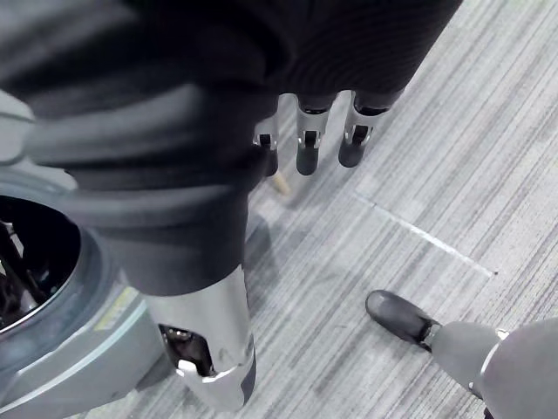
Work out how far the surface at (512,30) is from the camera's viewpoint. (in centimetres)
60.6

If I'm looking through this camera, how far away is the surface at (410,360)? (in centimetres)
51.1

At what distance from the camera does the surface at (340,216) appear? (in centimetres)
62.2

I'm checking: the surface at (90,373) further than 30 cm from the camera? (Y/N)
Y

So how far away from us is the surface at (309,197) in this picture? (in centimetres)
65.9

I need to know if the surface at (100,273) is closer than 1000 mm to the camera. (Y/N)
Y

